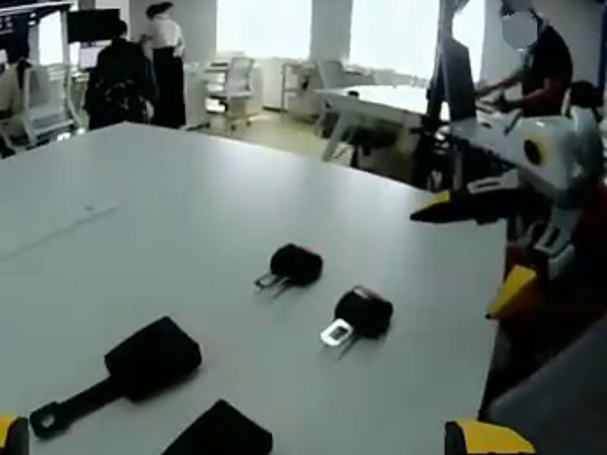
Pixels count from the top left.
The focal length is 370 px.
Operator: depth of the spot at pixel (131, 135)
Answer in cm. Reply in plain English.
Robot: It's 95.1 centimetres away.
Operator: Is the spot at pixel (265, 224) more in the foreground than the spot at pixel (74, 356)?
Robot: no
Operator: Farther one, the spot at pixel (47, 23) or the spot at pixel (138, 279)? Reply in plain English.
Robot: The spot at pixel (47, 23) sits farther back.
Operator: What is the distance between the camera and the spot at pixel (259, 11) (cm)? Reply in plain English.
Robot: Looks like 440.3 centimetres.
Operator: Let me check the distance from the spot at pixel (259, 11) to the spot at pixel (82, 257). Answer in cm. Reply in plain English.
Robot: Around 500.0 centimetres, point to point.
Operator: Looking at this photo, what's the depth of the spot at pixel (82, 257) (cm)? Reply in plain English.
Robot: Close to 40.8 centimetres.
Operator: If I drew a straight line from the spot at pixel (265, 224) to the spot at pixel (131, 135), how long would it be (cm)? Reply in plain English.
Robot: Approximately 65.2 centimetres.
Operator: Quick check: how far is the spot at pixel (47, 23) from the spot at pixel (138, 279) (cm)? Reply in plain English.
Robot: Straight line: 629.6 centimetres.
